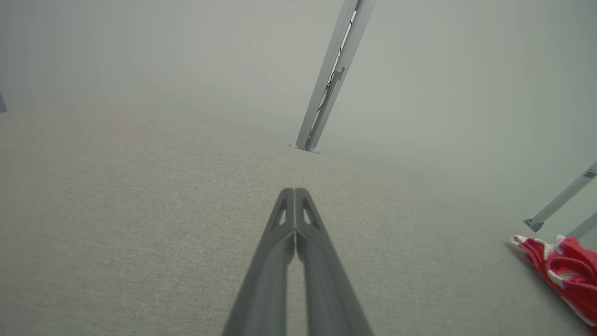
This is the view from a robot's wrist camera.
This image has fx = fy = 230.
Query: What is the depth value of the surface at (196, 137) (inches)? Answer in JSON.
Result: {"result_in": 14.9}
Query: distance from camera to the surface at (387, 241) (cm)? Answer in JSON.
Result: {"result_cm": 29.8}
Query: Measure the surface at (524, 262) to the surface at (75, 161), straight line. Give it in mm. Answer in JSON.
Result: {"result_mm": 684}
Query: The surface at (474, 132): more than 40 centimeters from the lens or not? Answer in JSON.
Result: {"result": true}
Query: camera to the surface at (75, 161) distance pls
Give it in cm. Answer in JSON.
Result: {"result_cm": 25.5}
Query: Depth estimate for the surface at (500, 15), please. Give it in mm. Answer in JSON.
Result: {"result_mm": 558}
